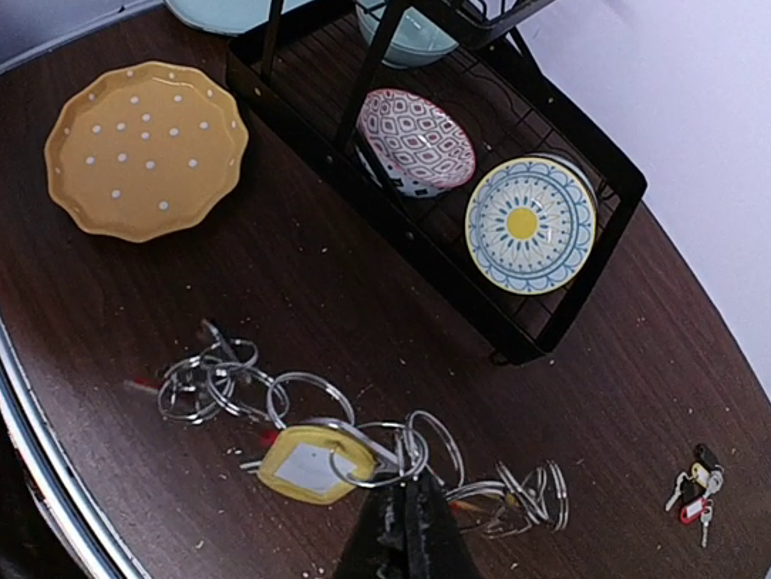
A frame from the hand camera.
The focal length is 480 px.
**What's the sideways correction so the jaws line up with the yellow tag at <295, 468> in mm?**
Estimate: 24 mm left.

**Which way must you shift to be aligned with the scalloped plate at <142, 151>: left or right?**
It's left for the scalloped plate at <142, 151>.

**How far ahead along the tool axis is the scalloped plate at <142, 151> from the TCP in mm?**
Estimated 337 mm.

